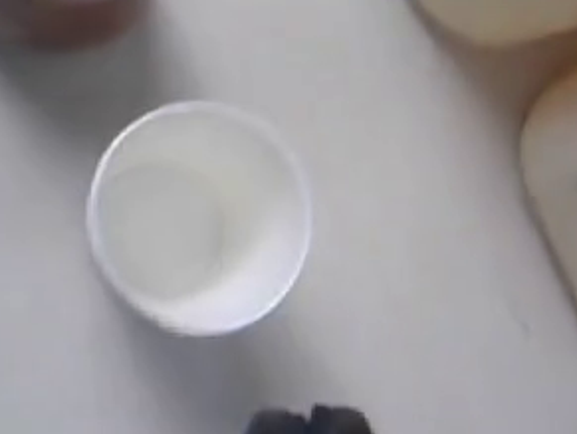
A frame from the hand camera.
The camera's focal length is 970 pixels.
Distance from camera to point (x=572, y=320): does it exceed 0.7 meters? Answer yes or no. no
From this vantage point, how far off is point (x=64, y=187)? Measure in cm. I'd say 38 centimeters.
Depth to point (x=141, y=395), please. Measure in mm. It's roughly 377 millimeters from the lens.
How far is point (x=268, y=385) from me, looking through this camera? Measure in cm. 39 centimeters from the camera.
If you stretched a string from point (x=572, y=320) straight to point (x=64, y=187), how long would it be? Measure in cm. That's roughly 23 centimeters.
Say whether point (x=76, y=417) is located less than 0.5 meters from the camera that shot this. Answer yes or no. yes
